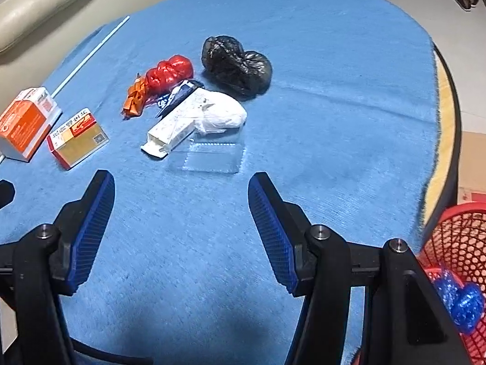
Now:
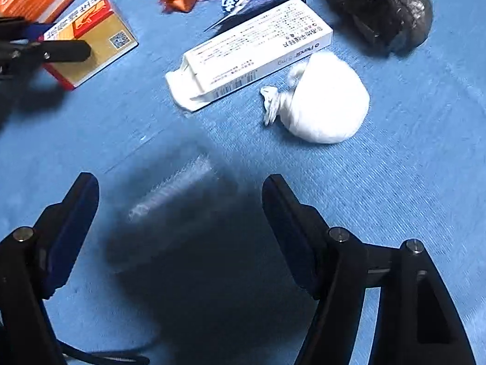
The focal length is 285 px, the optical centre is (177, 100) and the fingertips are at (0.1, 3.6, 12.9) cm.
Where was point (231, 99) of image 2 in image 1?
[181, 145]
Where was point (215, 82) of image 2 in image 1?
[170, 138]
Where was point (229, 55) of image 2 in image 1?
[172, 124]
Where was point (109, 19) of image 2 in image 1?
[94, 125]
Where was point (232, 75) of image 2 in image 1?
[177, 132]
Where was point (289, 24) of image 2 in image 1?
[197, 101]
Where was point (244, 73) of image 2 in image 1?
[182, 129]
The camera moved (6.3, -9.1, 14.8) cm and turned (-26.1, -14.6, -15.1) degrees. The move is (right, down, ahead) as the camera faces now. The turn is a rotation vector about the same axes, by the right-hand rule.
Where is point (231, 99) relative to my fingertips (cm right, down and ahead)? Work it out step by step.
Same point in image 1: (181, 145)
Lens distortion: small
Corrected for the turn = (181, 145) rotated by (26.1, 14.6, 15.1) degrees = (263, 22)
Parallax in y = 22 - 99 = -77 px
Pixels from centre = 22 - 100 = -78 px
Depth = (focal length * move down - pixels from centre * move ahead) / parallax = (285 * (-9.1) - (-78) * 14.8) / (-77) = (-2593.5 - (-1154.4)) / (-77) = -1439.1 / (-77) = 18.7 cm
Right of the camera = (x - centre x) * depth / focal length = (231 - 177) * 18.7 / 285 = 3.5 cm
Down from the camera = (y - centre y) * depth / focal length = (99 - 100) * 18.7 / 285 = -0.1 cm
Offset = (right, down, depth) - fingertips = (3.5, -0.1, 18.7) - (0.1, 3.6, 12.9) = (3.4, -3.7, 5.8) cm
Would the fingertips close on that exact spot? no
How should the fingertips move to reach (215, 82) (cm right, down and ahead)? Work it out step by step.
Same point in image 1: (170, 138)
Lens distortion: small
Corrected for the turn = (170, 138) rotated by (26.1, 14.6, 15.1) degrees = (253, 12)
Parallax in y = 12 - 82 = -70 px
Pixels from centre = 12 - 100 = -88 px
Depth = (focal length * move down - pixels from centre * move ahead) / parallax = (285 * (-9.1) - (-88) * 14.8) / (-70) = (-2593.5 - (-1302.4)) / (-70) = -1291.1 / (-70) = 18.4 cm
Right of the camera = (x - centre x) * depth / focal length = (215 - 177) * 18.4 / 285 = 2.5 cm
Down from the camera = (y - centre y) * depth / focal length = (82 - 100) * 18.4 / 285 = -1.2 cm
Offset = (right, down, depth) - fingertips = (2.5, -1.2, 18.4) - (0.1, 3.6, 12.9) = (2.4, -4.8, 5.5) cm
Would the fingertips close on that exact spot? no
